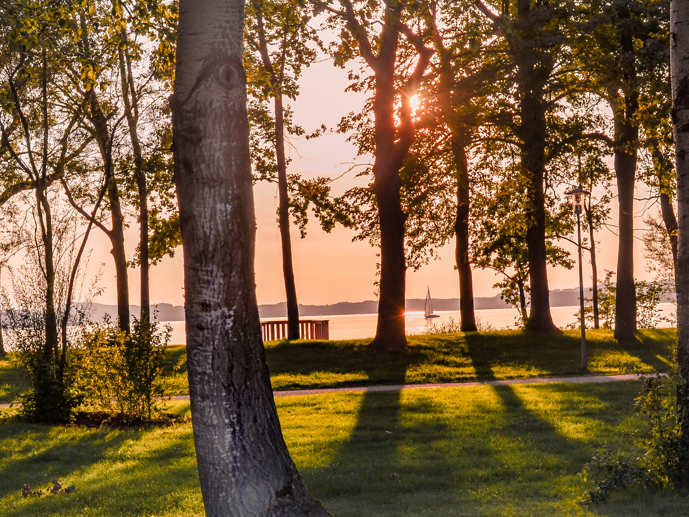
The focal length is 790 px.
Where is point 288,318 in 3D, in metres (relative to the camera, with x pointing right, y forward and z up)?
(-1.98, 28.17, -2.14)

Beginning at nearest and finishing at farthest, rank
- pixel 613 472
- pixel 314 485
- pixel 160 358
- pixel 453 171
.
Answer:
pixel 613 472
pixel 314 485
pixel 160 358
pixel 453 171

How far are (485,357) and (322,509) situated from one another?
1676 cm

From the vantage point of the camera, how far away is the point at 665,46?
54.2 feet

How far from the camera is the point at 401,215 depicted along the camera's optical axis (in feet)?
73.6

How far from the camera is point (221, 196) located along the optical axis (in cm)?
527

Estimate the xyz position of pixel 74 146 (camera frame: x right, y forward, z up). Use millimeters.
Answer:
(-8059, 23482, 3342)

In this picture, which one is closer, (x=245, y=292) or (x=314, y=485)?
(x=245, y=292)

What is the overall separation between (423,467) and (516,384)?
835cm

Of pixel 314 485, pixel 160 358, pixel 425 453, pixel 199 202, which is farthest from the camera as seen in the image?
pixel 160 358

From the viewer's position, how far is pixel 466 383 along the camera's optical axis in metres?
17.8

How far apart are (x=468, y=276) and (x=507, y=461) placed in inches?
795

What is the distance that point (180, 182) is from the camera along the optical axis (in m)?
5.30

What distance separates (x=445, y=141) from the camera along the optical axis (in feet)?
80.4

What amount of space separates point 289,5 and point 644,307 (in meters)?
23.3

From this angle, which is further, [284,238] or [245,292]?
[284,238]

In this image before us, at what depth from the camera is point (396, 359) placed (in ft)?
70.4

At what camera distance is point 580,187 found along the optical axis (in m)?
21.4

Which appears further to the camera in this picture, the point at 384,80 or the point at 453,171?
the point at 453,171

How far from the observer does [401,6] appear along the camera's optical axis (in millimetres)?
10280

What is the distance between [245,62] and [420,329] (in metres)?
27.6

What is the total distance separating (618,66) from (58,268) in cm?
1237

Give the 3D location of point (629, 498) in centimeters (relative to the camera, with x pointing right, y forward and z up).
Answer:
(240, 670, -202)
